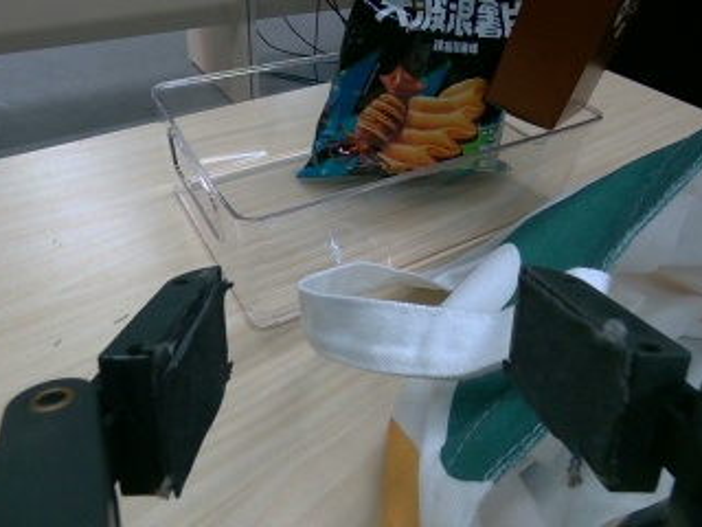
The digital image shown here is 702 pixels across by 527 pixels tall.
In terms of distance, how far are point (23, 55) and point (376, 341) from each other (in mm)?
2395

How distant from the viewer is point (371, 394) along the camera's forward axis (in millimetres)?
242

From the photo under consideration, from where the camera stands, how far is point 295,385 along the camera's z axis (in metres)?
0.241

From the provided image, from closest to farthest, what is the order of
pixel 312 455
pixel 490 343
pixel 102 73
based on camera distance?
pixel 490 343
pixel 312 455
pixel 102 73

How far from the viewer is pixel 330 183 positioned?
366 mm

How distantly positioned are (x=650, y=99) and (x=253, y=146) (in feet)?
1.483

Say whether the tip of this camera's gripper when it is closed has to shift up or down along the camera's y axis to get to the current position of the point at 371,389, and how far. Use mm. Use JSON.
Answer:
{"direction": "down", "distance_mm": 57}

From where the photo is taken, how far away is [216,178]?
35.6 cm

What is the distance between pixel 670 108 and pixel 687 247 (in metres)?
0.372

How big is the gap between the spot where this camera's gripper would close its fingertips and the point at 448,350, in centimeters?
4.5

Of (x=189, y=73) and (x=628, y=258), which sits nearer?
(x=628, y=258)

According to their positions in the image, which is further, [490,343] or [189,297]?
[490,343]

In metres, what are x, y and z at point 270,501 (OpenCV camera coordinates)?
(-0.034, 0.101, 0.200)

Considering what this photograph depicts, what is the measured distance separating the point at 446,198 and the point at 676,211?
11.2 cm

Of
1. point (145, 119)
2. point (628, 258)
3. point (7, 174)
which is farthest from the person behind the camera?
point (145, 119)

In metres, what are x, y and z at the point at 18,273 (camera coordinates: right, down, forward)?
(-0.199, 0.006, 0.275)

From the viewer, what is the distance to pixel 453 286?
28.1 cm

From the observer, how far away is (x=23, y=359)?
0.235m

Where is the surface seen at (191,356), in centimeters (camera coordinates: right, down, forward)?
(-2.6, 1.5, 7.7)

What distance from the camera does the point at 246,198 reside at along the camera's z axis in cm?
34.6

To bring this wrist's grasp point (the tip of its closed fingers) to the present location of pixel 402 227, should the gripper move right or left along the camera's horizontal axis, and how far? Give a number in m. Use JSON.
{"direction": "right", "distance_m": 0.024}

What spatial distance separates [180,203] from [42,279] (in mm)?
102

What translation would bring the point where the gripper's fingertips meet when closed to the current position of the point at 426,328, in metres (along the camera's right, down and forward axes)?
(0.019, 0.013, 0.038)

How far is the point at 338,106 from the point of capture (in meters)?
0.314

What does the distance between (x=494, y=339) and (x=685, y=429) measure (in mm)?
76

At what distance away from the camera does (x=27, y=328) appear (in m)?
0.249

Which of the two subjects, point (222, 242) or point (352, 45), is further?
point (352, 45)
